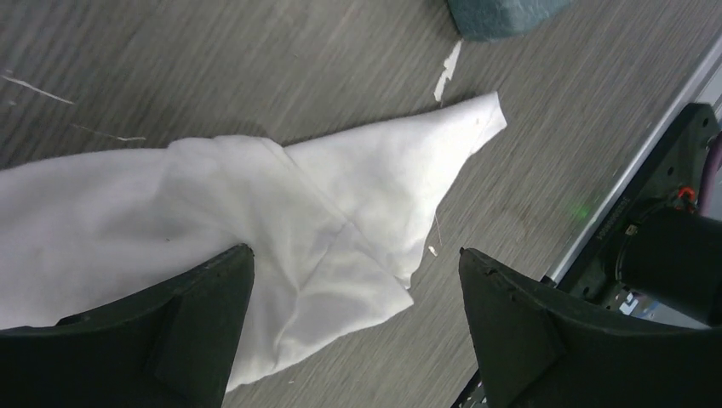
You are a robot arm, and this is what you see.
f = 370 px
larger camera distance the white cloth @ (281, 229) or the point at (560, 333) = The white cloth @ (281, 229).
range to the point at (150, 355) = 3.0 inches.
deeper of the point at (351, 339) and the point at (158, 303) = The point at (351, 339).
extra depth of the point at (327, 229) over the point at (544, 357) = 3.1 inches.
